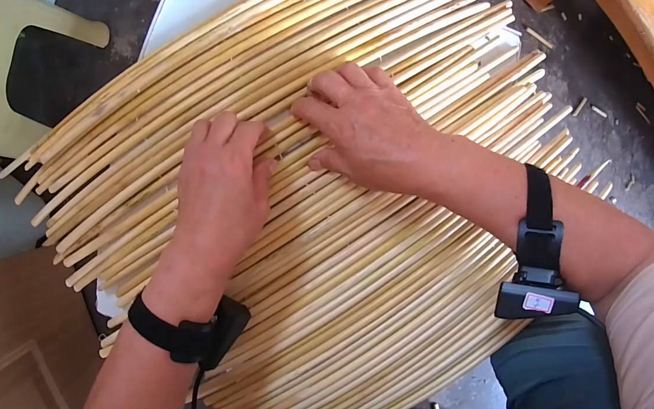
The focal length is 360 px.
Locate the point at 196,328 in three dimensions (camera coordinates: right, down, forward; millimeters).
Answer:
(-101, 97, 256)

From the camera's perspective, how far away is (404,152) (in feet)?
0.84

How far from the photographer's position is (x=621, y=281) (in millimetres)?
208

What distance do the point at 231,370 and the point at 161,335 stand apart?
14.3 cm

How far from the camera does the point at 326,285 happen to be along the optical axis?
346mm

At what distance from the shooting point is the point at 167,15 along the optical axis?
31.7cm

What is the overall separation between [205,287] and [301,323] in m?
0.13

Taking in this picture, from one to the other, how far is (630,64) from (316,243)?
0.90 meters

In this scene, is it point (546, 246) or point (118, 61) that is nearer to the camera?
point (546, 246)

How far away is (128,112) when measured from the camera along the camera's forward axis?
0.31 m

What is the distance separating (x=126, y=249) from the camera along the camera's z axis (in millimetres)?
329

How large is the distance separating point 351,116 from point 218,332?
0.21 meters

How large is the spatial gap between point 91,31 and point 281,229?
524 millimetres

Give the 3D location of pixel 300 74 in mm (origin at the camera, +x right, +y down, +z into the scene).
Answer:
(-25, -121, 322)

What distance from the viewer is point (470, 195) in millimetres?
247

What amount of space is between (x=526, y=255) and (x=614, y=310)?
0.297 feet

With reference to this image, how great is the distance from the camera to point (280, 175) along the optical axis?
12.99 inches

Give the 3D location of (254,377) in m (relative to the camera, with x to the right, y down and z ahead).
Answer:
(-0.079, 0.187, 0.352)

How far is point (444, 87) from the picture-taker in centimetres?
33.5
